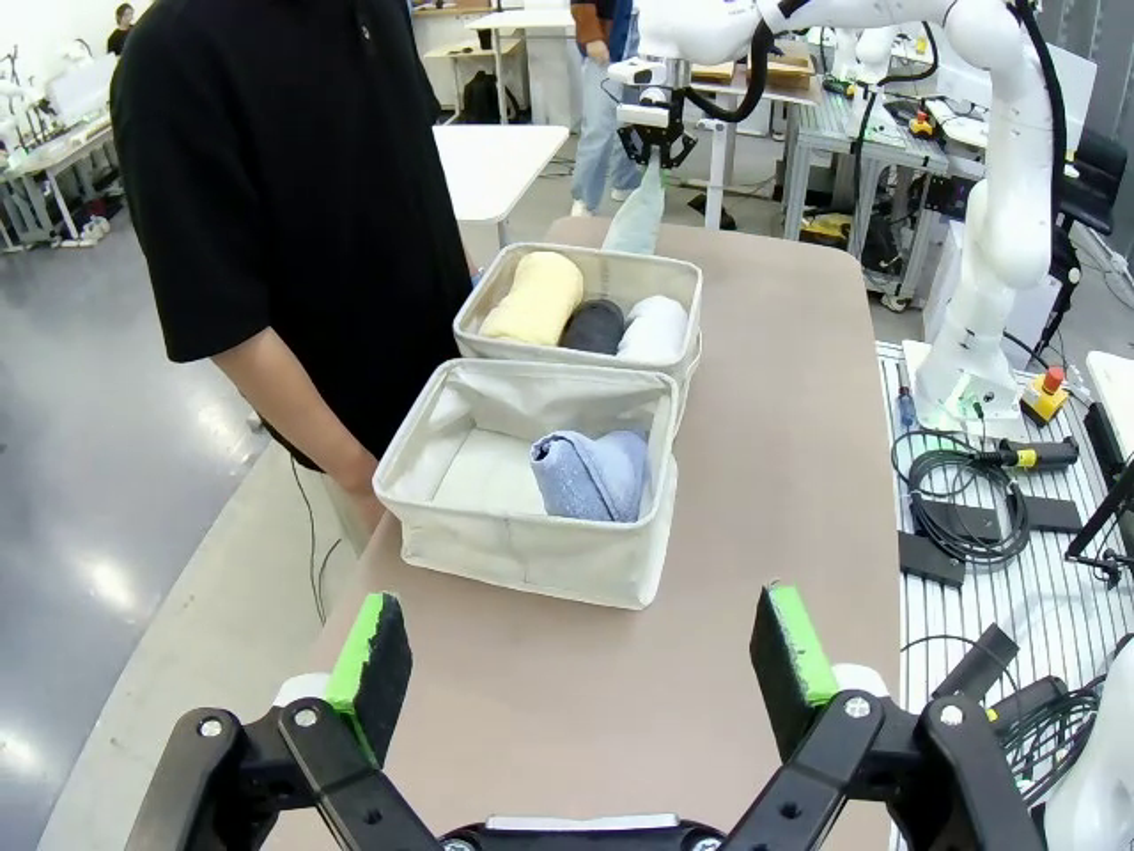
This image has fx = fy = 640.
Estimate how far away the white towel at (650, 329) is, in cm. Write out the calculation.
Actual span ≈ 7.3 cm
Edges: (630, 324), (685, 340)
Apparent span = sqrt((685 - 630)^2 + (340 - 324)^2) = 57 px
Depth = focal length * actual span / apparent span = 640 * 7.3 / 57 = 82.0 cm
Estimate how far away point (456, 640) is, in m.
0.62
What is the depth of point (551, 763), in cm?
52.8
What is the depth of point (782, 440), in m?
0.79
